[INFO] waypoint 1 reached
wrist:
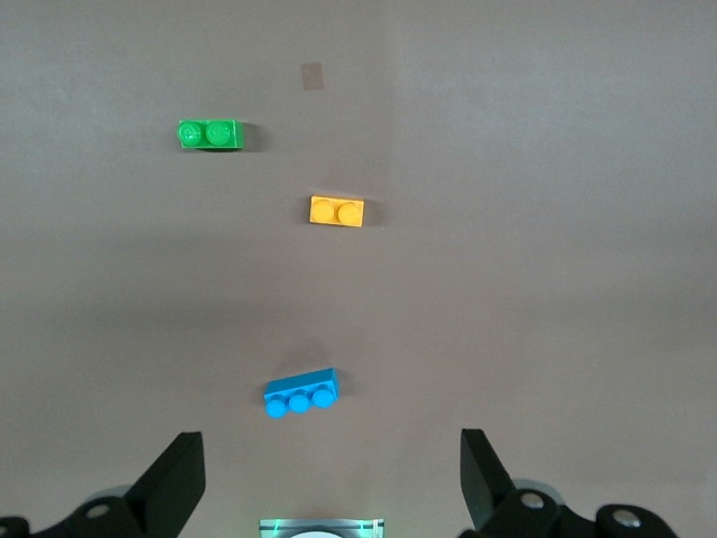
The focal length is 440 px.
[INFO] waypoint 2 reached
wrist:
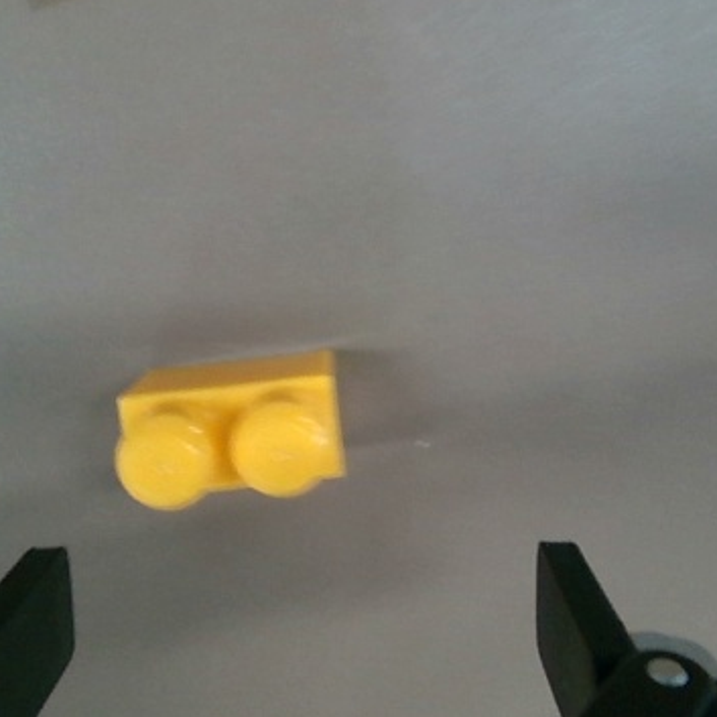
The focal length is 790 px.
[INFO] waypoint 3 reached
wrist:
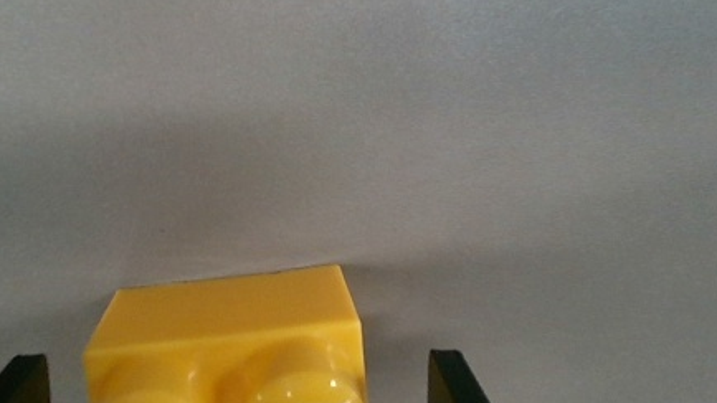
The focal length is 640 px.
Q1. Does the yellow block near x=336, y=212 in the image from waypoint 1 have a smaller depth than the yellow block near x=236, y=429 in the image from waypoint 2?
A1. No.

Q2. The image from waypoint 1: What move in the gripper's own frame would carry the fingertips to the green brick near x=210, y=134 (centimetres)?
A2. Left by 15.9cm / up by 18.8cm / forward by 33.3cm.

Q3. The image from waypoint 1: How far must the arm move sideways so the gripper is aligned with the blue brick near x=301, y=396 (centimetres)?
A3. Left by 6.9cm.

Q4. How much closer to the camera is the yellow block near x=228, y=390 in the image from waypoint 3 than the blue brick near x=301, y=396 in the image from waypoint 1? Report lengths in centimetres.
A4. 42.4cm.

